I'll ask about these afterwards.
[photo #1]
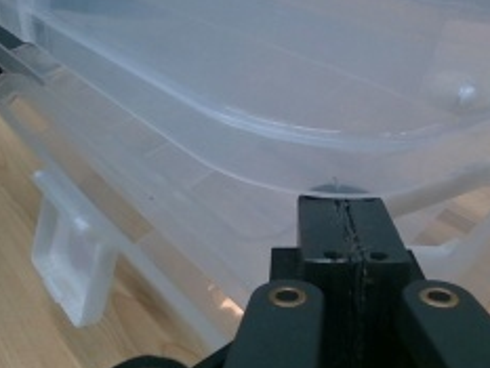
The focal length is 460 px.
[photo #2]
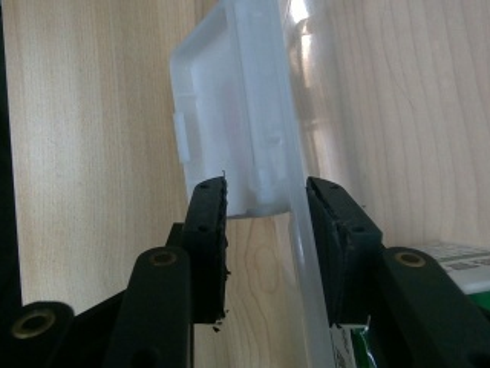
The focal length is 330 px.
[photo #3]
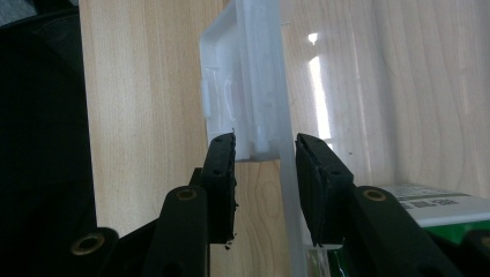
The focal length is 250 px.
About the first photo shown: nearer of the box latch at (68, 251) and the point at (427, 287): point at (427, 287)
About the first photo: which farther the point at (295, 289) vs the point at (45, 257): point at (45, 257)
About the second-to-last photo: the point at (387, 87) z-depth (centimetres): 19
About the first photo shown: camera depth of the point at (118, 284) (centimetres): 31
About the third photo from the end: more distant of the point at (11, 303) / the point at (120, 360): point at (11, 303)
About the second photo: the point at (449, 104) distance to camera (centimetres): 19
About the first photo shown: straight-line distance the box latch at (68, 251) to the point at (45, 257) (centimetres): 3
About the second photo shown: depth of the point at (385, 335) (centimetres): 7
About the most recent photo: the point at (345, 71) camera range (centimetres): 18
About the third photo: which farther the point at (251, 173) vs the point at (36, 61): point at (36, 61)
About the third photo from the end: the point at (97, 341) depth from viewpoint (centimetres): 28
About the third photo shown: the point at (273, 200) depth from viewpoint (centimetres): 18
